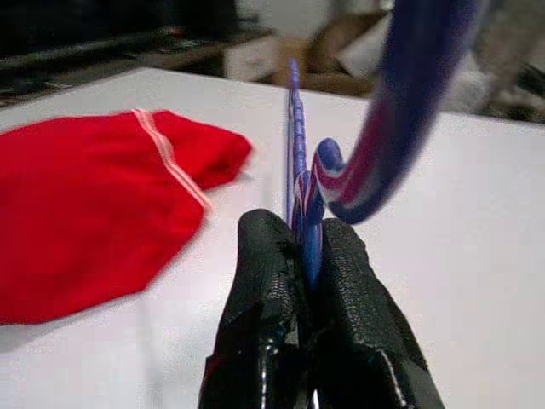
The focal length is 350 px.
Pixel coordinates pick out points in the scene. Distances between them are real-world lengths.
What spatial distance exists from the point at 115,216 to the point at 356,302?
0.251 m

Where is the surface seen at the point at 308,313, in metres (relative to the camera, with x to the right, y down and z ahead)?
(0.007, 0.021, 0.065)

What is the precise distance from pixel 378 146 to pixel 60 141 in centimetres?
27.0

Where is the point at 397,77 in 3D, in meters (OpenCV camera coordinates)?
(0.023, -0.022, 0.062)

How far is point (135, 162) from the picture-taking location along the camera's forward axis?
0.983ft

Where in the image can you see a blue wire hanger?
(410,112)

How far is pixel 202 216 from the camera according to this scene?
328mm

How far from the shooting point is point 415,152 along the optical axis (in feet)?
0.211

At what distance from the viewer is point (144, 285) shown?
0.259 meters

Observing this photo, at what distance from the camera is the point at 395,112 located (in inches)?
2.46

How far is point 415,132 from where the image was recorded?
2.48 inches

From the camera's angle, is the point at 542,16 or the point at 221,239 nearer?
the point at 221,239

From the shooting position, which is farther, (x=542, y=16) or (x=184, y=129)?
(x=542, y=16)

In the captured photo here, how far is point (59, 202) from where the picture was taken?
0.797 ft

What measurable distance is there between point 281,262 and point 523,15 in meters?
1.333

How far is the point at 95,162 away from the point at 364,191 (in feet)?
0.843

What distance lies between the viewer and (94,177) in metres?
0.262

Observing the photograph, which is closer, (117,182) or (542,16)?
(117,182)
